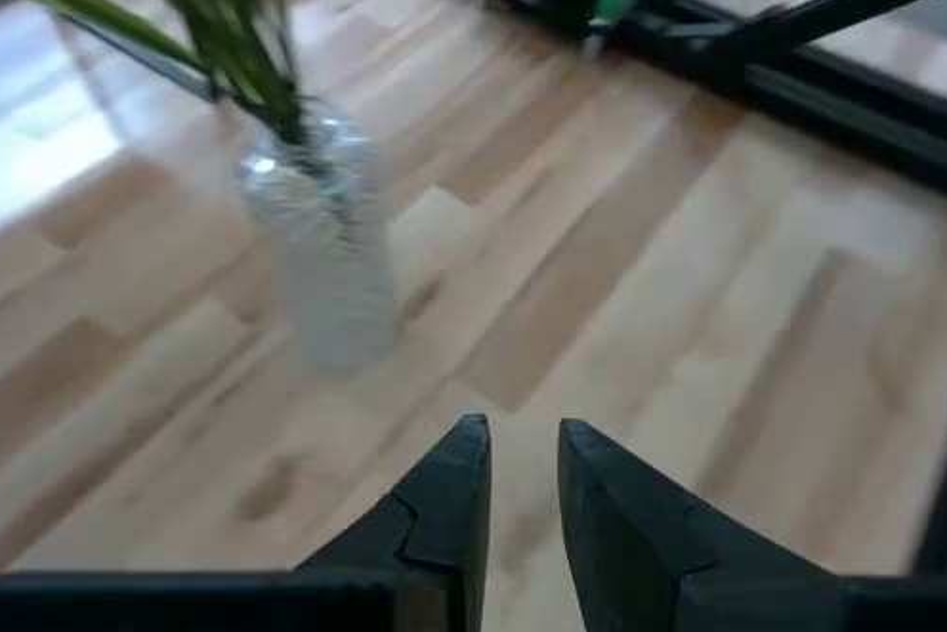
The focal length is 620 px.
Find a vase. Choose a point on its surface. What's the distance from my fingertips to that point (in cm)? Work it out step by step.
Where the fingertips would meet: at (531, 452), depth ≈ 11.0 cm
Vase: at (310, 186), depth ≈ 23.1 cm
Ahead = object depth - fingertip depth = 23.1 - 11.0 = 12.1 cm
Right of the fingertips ≈ -7.2 cm
Down from the fingertips ≈ -7.8 cm
Distance = √(ahead² + right² + down²) = √(12.1² + (-7.2)² + (-7.8)²) = 16.1 cm
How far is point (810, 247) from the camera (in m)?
0.381
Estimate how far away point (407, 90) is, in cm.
44.8
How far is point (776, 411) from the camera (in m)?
0.319
